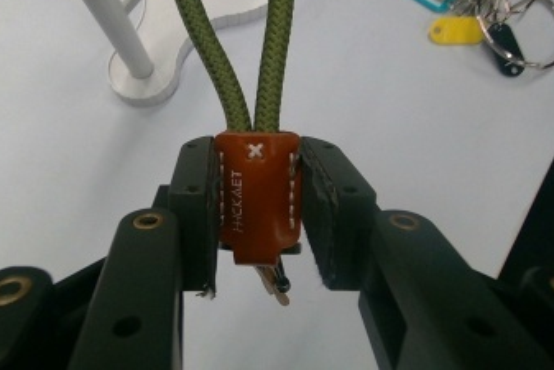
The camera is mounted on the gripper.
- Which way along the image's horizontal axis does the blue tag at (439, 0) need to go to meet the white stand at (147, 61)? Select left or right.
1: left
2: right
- 1
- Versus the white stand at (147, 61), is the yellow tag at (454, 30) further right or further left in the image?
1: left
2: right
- 2
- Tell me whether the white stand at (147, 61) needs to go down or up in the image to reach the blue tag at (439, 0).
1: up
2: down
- 1
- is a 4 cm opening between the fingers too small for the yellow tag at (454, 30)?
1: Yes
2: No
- 2
